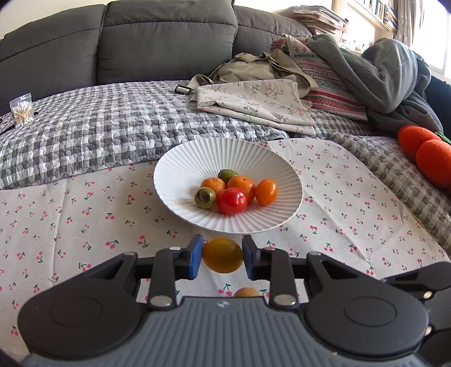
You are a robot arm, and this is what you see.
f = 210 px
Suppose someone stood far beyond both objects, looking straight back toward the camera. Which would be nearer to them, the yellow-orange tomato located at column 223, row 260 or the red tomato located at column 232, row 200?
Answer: The red tomato
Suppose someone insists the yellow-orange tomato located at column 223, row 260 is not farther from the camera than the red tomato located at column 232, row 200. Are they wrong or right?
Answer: Right
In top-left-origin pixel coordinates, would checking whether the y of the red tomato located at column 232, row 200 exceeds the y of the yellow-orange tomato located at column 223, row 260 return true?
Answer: No
